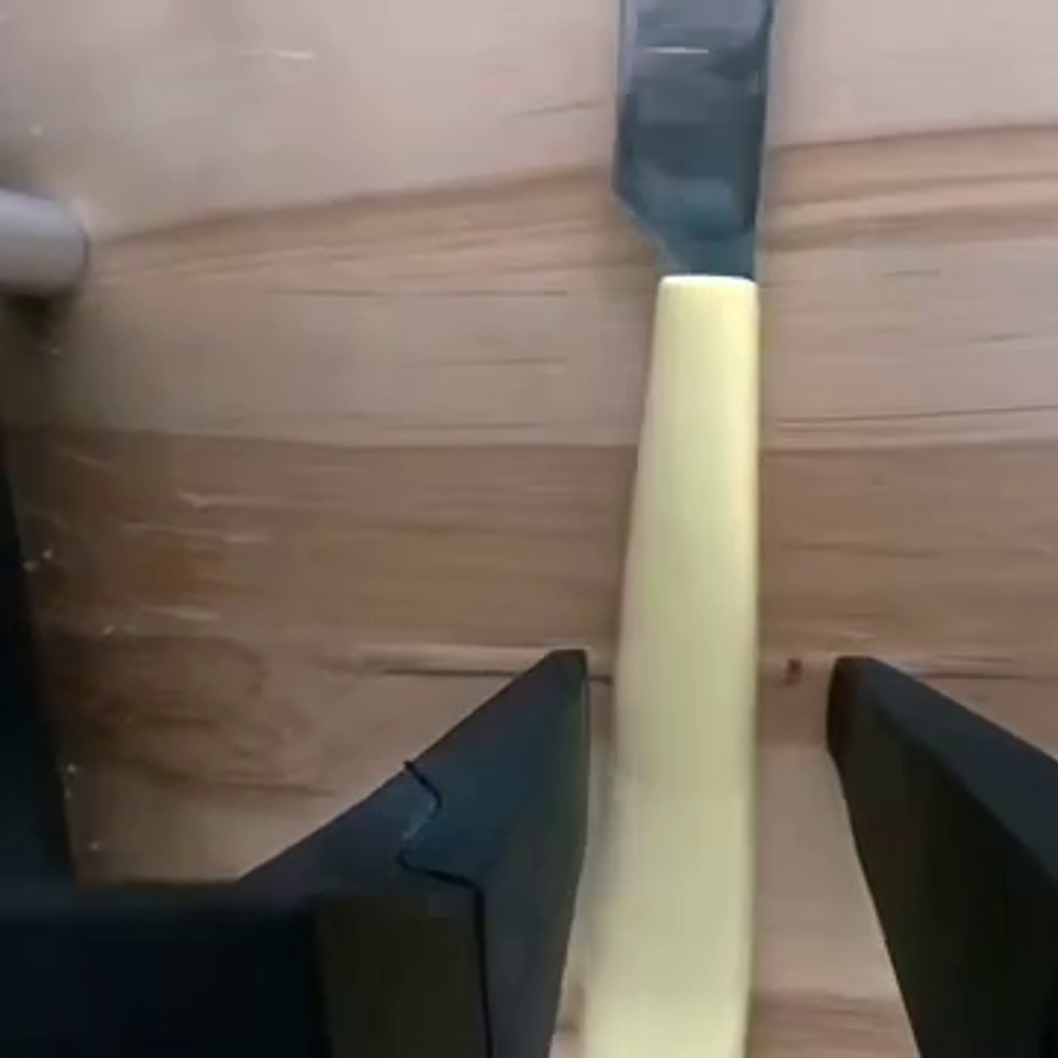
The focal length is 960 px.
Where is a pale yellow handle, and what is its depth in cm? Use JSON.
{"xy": [668, 971], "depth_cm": 10.9}
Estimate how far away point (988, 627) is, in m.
0.106
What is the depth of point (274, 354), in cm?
11.5
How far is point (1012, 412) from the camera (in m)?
0.100
